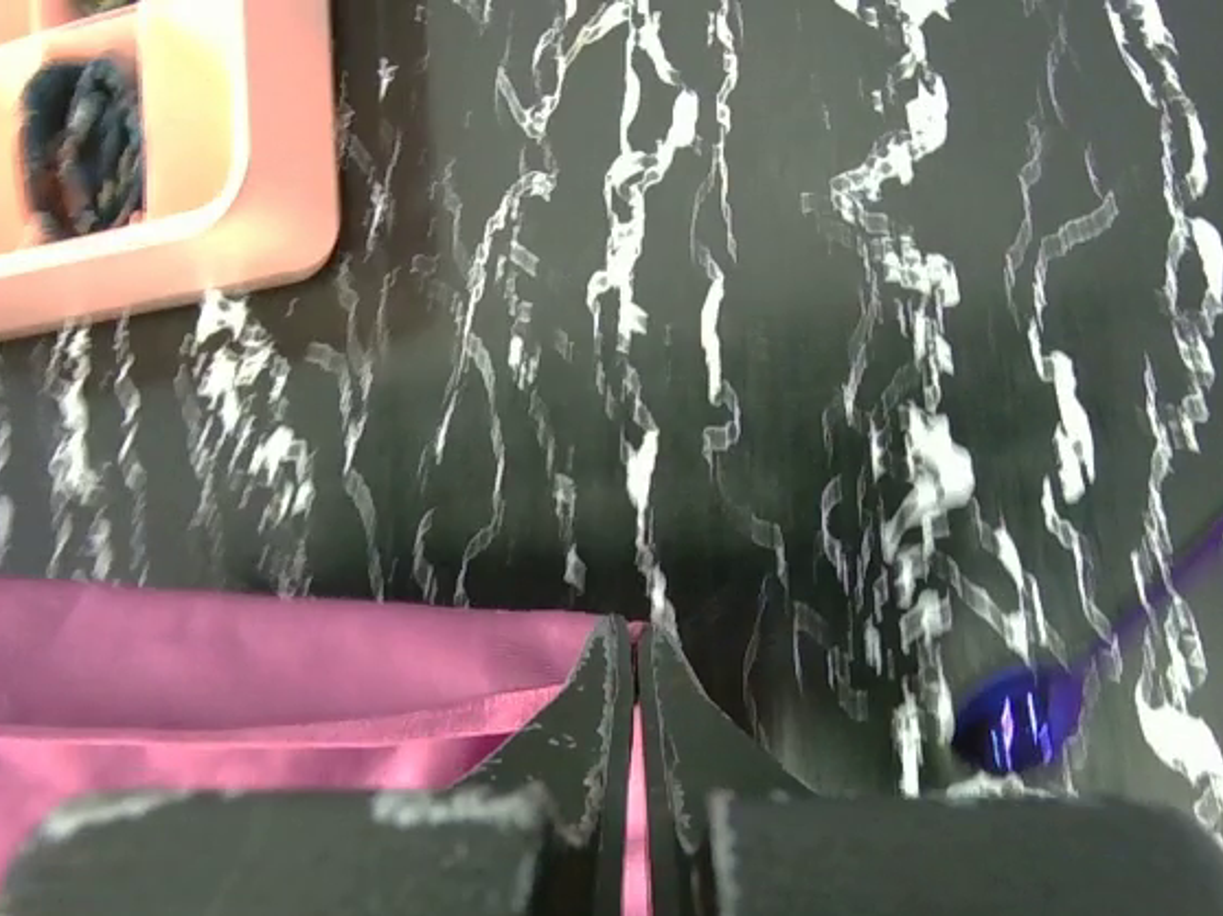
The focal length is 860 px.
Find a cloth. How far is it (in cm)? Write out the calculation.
Location: (79, 126)
Edge pixels: (20, 153), (140, 142)
Size in pixels = sqrt((140 - 20)^2 + (153 - 142)^2) = 121 px
Real size: about 5.4 cm
Distance from the camera = focal length * real size / size in pixels = 860 * 5.4 / 121 = 38.4 cm
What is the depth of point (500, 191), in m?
0.410
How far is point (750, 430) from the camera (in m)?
0.373
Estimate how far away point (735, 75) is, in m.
0.385
